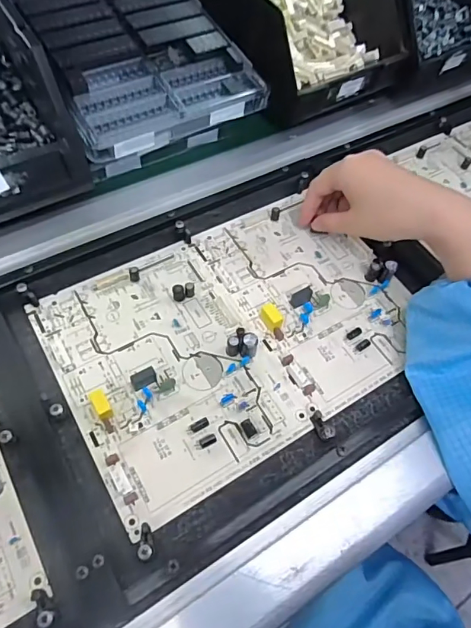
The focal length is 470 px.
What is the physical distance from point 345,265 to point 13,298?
28.1cm

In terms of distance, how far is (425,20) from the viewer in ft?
1.719

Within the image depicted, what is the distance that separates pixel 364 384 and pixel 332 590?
20.9 cm

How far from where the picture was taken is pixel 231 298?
40.0 cm

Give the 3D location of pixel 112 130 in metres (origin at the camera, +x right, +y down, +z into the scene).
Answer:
(-0.102, -0.151, 0.388)

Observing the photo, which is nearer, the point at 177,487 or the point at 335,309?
the point at 177,487

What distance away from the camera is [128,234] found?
1.394ft

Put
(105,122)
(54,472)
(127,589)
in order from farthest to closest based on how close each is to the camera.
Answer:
(105,122) → (54,472) → (127,589)

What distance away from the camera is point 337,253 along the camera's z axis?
0.433 m

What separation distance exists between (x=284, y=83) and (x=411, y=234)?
20.0 centimetres

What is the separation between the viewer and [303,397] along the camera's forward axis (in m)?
0.358

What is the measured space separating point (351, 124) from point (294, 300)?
0.803ft

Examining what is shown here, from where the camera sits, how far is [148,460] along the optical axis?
1.077ft

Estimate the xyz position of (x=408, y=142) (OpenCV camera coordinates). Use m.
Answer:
(0.195, -0.193, 0.524)

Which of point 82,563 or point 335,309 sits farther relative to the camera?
point 335,309

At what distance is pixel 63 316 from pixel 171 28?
0.279m

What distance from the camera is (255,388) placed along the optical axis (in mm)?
360

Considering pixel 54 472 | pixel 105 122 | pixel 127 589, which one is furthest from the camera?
pixel 105 122

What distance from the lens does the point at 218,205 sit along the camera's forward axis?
452mm

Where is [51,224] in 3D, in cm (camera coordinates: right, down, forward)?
(-16.2, -7.9, 41.8)

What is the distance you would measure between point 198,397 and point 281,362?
2.75 inches

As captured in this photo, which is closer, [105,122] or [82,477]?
[82,477]

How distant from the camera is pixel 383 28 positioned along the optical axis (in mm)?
490
